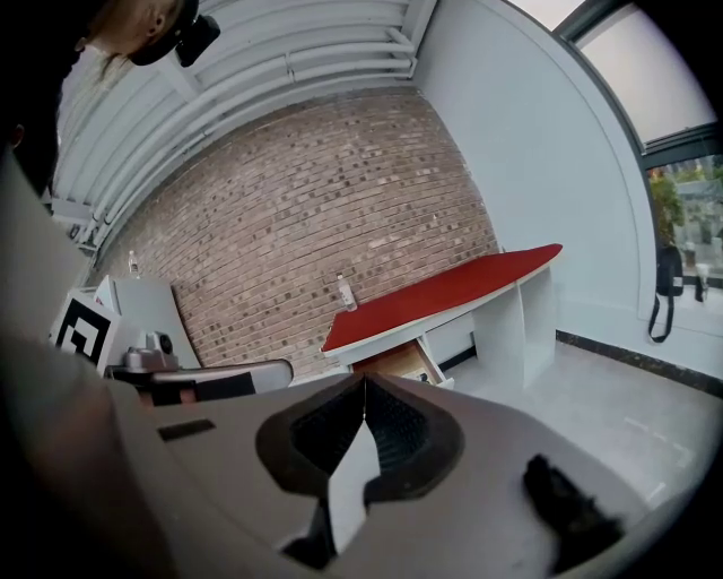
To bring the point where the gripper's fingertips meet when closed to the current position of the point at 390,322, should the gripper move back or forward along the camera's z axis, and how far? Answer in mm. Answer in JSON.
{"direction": "forward", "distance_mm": 467}

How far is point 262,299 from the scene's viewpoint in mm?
1076

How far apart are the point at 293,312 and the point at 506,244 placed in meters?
1.722

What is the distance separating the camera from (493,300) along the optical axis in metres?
0.813

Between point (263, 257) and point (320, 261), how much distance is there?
0.402 meters

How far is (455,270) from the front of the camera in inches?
41.58

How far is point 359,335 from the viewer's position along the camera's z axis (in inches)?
21.96

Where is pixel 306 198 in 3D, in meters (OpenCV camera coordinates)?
(-0.405, -0.615, 1.060)

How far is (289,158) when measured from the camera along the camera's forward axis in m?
1.021

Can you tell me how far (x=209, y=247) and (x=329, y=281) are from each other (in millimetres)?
982

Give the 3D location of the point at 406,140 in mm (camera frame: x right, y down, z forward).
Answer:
(324, -1176, 1093)

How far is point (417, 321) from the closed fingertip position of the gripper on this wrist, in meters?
0.450

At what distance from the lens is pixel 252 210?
40.32 inches

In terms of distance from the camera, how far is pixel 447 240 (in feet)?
3.851

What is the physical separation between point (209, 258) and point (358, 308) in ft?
3.894

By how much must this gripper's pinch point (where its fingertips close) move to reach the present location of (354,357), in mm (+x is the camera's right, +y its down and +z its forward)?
(-33, 196, 469)

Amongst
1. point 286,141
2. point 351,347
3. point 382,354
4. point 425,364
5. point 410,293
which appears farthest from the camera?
point 286,141

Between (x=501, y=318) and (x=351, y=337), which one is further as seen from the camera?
(x=501, y=318)

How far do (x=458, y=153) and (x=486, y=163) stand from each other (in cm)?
29.5

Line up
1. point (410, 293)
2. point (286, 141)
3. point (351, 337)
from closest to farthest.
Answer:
1. point (351, 337)
2. point (410, 293)
3. point (286, 141)

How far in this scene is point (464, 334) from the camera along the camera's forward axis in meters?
1.058

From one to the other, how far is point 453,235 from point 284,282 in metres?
1.270

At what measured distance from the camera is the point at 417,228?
45.16 inches

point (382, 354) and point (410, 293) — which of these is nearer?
point (382, 354)

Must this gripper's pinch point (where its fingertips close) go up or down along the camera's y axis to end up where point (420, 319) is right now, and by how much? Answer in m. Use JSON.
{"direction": "down", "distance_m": 0.048}

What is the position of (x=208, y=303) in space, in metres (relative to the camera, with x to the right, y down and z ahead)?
(-1.207, 0.122, 1.030)

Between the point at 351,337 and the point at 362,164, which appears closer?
the point at 351,337
